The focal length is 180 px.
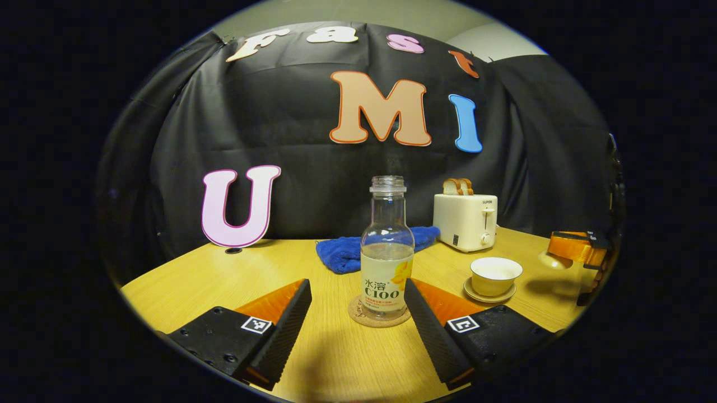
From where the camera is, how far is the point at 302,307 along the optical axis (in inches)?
4.35

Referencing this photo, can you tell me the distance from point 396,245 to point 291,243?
1.460 feet

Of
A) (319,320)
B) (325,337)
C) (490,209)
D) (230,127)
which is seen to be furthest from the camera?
(230,127)

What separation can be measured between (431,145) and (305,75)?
54.8 centimetres

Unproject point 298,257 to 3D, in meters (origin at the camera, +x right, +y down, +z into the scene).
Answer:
(-0.149, 0.149, 0.415)

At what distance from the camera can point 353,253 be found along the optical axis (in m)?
0.365

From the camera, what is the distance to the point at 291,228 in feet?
1.835

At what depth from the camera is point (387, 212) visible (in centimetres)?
18.0

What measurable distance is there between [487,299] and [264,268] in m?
0.413

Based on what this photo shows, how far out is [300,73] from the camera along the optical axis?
449 mm

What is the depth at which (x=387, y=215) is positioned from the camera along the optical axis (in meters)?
0.180

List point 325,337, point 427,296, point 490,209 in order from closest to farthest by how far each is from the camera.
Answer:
point 427,296
point 325,337
point 490,209

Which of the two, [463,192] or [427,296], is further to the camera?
[463,192]

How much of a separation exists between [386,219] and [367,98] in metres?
0.531

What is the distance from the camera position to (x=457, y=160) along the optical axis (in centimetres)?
62.0

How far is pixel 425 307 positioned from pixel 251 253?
1.530 ft

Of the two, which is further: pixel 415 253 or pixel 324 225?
pixel 324 225

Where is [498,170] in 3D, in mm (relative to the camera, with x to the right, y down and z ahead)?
(681, -187, 659)

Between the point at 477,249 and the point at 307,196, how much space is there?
52.6cm

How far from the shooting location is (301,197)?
547mm

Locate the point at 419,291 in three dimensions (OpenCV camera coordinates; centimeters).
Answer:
(4.7, 7.4, 11.4)

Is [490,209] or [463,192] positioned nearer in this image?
[490,209]

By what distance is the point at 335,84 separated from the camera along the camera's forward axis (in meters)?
0.480
